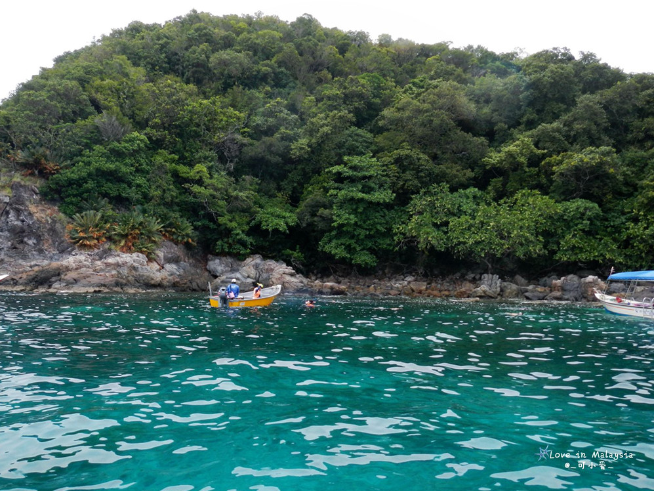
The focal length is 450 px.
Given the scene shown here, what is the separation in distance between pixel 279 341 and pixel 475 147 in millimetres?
31628

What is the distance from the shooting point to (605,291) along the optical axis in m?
29.0

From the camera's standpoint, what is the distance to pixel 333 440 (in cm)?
611

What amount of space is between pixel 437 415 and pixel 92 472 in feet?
16.1

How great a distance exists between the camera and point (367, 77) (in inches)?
1966

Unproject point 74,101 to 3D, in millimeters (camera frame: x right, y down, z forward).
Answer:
(-21124, -12038, 37757)

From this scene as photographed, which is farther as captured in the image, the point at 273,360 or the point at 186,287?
the point at 186,287

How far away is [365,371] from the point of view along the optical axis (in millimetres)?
10147

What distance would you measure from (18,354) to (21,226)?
1040 inches

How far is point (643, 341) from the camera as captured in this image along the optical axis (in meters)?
14.8

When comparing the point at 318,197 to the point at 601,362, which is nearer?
the point at 601,362

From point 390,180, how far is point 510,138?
12.6 meters

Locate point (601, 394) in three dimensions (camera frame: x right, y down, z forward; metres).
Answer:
(5.18, 2.82, 8.53)

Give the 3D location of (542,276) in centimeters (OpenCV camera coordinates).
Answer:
(1802, 256, 3790)

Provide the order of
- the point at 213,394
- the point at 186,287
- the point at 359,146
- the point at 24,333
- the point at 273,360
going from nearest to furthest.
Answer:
the point at 213,394 → the point at 273,360 → the point at 24,333 → the point at 186,287 → the point at 359,146

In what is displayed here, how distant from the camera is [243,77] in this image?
5427 cm

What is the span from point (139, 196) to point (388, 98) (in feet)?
89.5

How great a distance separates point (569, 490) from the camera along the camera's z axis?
4865mm

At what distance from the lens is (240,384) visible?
8849mm

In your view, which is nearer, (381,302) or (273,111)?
(381,302)

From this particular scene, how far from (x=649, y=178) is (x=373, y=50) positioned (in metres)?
39.5

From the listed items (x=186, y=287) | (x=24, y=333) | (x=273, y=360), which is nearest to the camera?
(x=273, y=360)

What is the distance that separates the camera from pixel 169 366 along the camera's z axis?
10.2 metres
